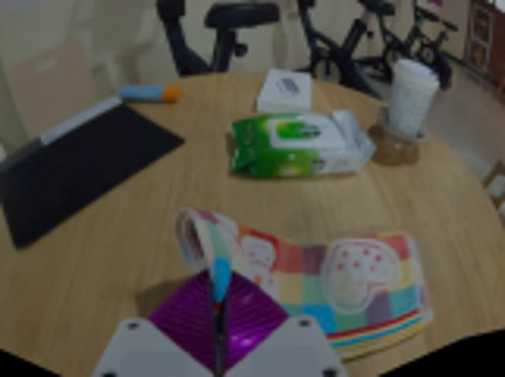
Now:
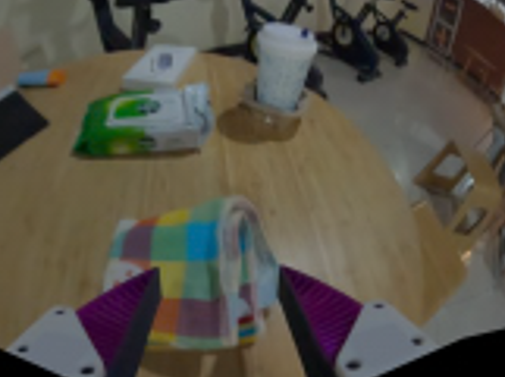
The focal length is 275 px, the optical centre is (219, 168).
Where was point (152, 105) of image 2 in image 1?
[311, 128]
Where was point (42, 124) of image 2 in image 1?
[175, 141]
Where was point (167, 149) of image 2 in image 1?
[332, 171]
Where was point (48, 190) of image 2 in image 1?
[216, 211]
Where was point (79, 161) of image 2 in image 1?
[243, 182]
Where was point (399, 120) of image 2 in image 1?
[450, 143]
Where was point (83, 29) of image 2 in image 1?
[148, 51]
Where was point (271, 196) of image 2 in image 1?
[420, 211]
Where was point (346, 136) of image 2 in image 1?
[451, 160]
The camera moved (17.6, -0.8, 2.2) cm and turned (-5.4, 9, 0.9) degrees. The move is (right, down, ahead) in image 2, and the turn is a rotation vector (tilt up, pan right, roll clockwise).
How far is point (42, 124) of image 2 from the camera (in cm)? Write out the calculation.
In image 1: (175, 141)
Lens distortion: too large to triangulate
Depth by eye ~ 41.7 cm
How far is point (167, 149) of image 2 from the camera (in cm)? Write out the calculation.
In image 1: (332, 171)
Lens distortion: too large to triangulate
Depth by eye ~ 37.7 cm
